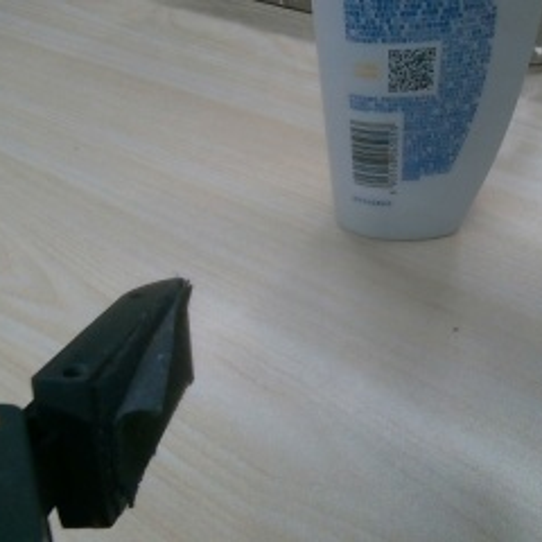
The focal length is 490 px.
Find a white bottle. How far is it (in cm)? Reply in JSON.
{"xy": [421, 59], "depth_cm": 12.7}
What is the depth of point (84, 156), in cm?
23.6
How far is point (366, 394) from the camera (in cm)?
15.2
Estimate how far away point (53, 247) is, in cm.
20.1
